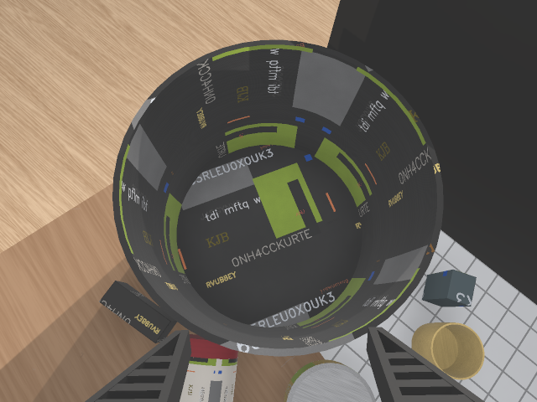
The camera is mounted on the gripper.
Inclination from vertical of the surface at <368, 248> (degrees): 4
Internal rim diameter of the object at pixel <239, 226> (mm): 213
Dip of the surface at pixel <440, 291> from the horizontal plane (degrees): 90
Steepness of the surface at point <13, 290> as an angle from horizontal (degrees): 0
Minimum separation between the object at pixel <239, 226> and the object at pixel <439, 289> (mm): 70
